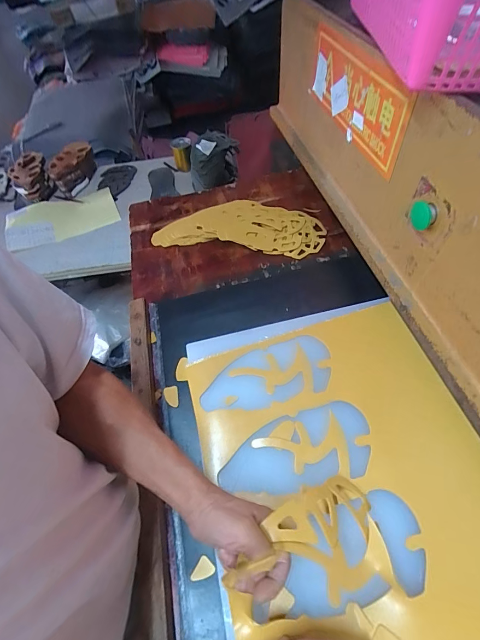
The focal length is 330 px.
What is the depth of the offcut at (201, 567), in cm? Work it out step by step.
Opposite edges: (207, 556), (192, 581)
Physical span ≈ 3.7 cm
Span in pixels = √((207 − 192)² + (581 − 556)²) = 29 px
Distance from the camera = focal length × physical span ÷ span in pixels = 330 × 3.7 ÷ 29 = 42.1 cm
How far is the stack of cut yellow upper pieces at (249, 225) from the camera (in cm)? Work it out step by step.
Opposite edges: (156, 231), (323, 246)
Physical span ≈ 40.2 cm
Span in pixels = √((323 − 156)² + (246 − 231)²) = 168 px
Distance from the camera = focal length × physical span ÷ span in pixels = 330 × 40.2 ÷ 168 = 79.0 cm
